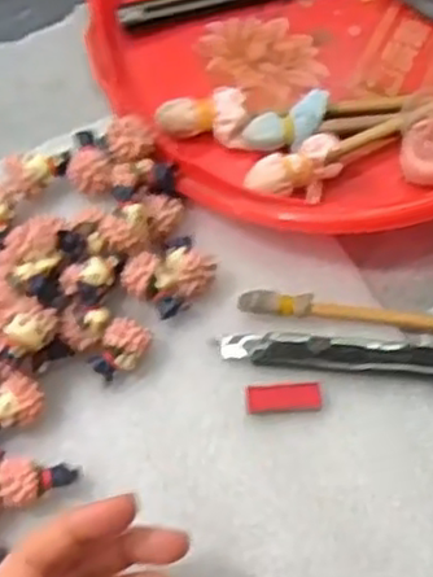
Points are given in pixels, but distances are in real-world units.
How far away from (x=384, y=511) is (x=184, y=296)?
0.13 meters

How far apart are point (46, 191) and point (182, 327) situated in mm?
95

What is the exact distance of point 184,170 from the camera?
1.331 ft

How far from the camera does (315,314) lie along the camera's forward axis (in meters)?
0.38

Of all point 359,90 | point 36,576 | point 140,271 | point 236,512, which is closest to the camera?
point 36,576

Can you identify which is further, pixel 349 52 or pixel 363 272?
pixel 349 52

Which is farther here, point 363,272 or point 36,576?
point 363,272

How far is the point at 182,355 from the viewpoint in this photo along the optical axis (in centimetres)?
37.9

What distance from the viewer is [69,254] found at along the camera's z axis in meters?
0.38

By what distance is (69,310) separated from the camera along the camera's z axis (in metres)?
0.37

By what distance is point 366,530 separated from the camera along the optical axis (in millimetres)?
332

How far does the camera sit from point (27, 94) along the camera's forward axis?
0.46 metres

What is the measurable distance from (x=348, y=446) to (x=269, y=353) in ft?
0.18

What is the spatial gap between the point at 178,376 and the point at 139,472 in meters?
0.05

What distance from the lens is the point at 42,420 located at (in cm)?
36.8

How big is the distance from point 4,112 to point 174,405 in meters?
0.19

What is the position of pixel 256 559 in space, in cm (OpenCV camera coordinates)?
(1.6, 11.2, 33.1)

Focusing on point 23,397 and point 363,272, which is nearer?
point 23,397

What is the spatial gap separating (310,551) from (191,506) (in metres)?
0.06

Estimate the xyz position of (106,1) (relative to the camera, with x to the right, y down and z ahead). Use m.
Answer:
(-0.053, -0.143, 0.464)

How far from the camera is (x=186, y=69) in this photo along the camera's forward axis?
0.45 meters

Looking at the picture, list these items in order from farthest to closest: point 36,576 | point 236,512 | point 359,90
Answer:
1. point 359,90
2. point 236,512
3. point 36,576

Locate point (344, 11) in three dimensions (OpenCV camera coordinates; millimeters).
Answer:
(69, -145, 462)
